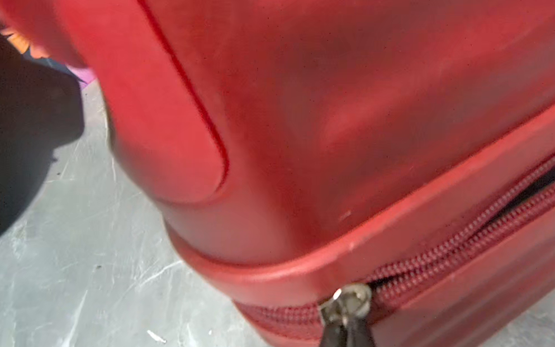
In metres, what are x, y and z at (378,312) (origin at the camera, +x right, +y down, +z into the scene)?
(0.028, 0.034, 0.102)

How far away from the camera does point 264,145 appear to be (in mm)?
66

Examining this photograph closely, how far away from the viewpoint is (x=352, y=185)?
0.08m

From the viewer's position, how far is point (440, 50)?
0.06 metres

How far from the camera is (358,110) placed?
6.7 cm

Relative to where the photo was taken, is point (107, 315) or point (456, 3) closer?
point (456, 3)

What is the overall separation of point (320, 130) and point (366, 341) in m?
0.05

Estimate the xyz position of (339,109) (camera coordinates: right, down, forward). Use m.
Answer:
(0.011, -0.011, 0.065)

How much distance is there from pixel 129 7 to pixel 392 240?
7.0 cm

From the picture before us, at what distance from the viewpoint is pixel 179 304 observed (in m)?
0.31

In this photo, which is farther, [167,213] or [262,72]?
[167,213]

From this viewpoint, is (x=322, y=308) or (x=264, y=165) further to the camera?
(x=322, y=308)

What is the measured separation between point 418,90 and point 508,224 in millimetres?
57

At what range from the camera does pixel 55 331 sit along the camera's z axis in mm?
341

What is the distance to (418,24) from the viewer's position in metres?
0.06

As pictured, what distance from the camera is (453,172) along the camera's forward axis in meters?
0.08

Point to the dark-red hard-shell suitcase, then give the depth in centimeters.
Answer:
(364, 3), 5.5 centimeters

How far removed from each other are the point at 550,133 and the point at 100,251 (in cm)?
37.0
